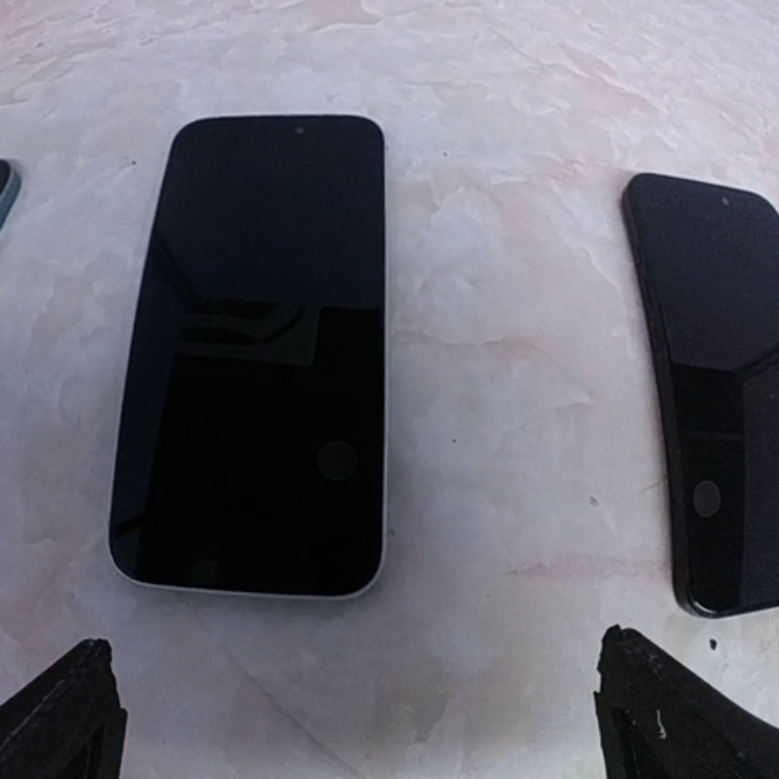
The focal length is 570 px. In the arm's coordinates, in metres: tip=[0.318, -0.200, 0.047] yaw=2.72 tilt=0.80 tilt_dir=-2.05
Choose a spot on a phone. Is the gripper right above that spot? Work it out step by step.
Phone: at (249, 463)
Where the gripper would land: (348, 649)
Offset right in the picture ≈ -0.024 m
Offset up in the picture ≈ 0.047 m
Picture right, in the arm's axes = (cos(yaw), sin(yaw)) = (cos(2.72), sin(2.72)) = (-0.912, 0.409)
Picture up, in the arm's axes = (-sin(yaw), cos(yaw)) = (-0.409, -0.912)
Move = offset right * picture right + offset up * picture up = -0.024 * (-0.912, 0.409) + 0.047 * (-0.409, -0.912) = (0.003, -0.053) m
New position = tip + move = (0.318, -0.200) + (0.003, -0.053) = (0.321, -0.253) m
Distance to move = sqrt(0.003^2 + (-0.053)^2) = 0.053 m
Lined up (within 0.02 m)? 0.053 >= 0.02, so no
